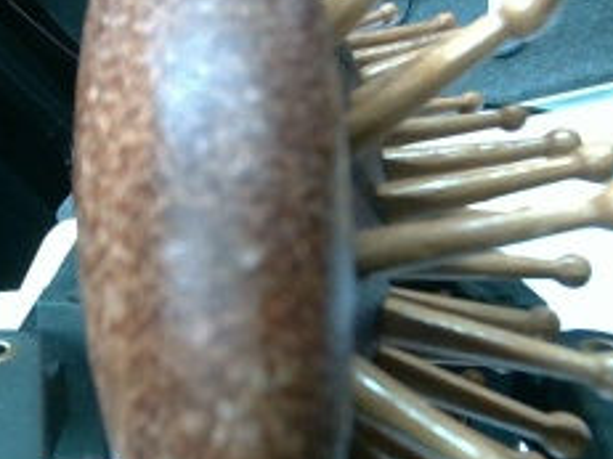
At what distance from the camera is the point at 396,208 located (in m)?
0.080

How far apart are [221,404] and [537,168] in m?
0.049

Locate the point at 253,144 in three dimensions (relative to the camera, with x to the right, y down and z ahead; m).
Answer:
(-0.005, -0.008, 0.052)

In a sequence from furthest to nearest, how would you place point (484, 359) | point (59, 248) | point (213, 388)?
point (59, 248), point (484, 359), point (213, 388)

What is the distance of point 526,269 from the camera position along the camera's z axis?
83 millimetres

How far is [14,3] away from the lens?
1.191m

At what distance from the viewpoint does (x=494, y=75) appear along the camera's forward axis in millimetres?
1257

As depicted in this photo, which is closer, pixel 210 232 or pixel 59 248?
pixel 210 232

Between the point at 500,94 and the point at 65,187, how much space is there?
3.542ft

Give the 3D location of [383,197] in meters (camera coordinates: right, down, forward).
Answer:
(0.010, -0.004, 0.080)

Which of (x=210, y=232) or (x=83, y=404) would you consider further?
(x=83, y=404)

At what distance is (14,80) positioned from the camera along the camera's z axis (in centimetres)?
124.2

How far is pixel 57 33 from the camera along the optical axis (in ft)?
4.178

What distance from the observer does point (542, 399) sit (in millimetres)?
79

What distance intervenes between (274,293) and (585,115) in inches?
13.84

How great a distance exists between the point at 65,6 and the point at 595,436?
1418 mm

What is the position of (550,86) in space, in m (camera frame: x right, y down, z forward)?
(0.454, -0.272, 1.165)

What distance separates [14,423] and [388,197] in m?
0.054

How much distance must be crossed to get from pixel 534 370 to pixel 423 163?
0.029 meters

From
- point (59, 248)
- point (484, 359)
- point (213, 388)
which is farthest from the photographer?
point (59, 248)

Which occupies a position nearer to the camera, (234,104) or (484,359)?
(234,104)

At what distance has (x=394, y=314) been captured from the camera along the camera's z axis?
0.078 meters

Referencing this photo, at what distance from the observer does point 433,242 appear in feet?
0.228
